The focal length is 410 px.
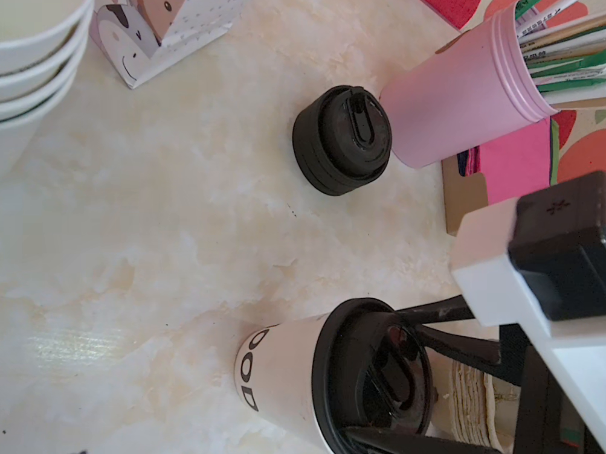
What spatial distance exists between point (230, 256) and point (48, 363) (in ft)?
0.455

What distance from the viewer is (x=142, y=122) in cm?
29.5

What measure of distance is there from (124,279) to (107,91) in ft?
0.411

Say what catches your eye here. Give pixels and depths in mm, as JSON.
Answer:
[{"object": "white cup", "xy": [278, 383], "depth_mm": 243}]

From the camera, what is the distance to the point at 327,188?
38.4cm

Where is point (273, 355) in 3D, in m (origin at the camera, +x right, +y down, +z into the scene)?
(-0.020, 0.077, 0.256)

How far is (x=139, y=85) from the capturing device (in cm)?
30.0

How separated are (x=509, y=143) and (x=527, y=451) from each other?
0.498 m

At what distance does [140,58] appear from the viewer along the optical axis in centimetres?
27.0

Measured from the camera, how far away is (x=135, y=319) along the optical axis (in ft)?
0.862

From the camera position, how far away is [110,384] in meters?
0.245

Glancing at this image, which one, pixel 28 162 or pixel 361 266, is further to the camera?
pixel 361 266

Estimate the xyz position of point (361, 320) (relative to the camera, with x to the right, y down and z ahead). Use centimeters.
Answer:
(3.1, 4.8, 22.3)

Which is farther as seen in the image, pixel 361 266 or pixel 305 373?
pixel 361 266

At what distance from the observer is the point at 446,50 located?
0.433 meters

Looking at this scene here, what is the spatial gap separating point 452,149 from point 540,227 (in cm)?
36.2

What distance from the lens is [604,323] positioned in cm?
12.0

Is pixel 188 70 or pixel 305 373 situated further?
pixel 188 70
